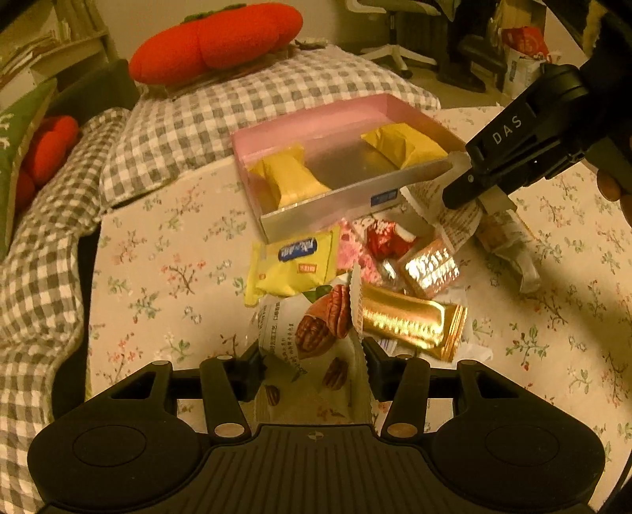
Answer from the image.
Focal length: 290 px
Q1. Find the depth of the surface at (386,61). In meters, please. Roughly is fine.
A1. 1.54 meters

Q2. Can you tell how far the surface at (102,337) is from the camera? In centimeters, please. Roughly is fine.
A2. 24 centimeters

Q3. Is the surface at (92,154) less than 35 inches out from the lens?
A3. Yes

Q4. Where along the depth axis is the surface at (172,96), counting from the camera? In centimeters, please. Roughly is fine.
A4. 43 centimeters

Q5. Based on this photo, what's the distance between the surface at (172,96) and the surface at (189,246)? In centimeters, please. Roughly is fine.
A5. 35 centimeters

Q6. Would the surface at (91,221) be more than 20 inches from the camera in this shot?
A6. No

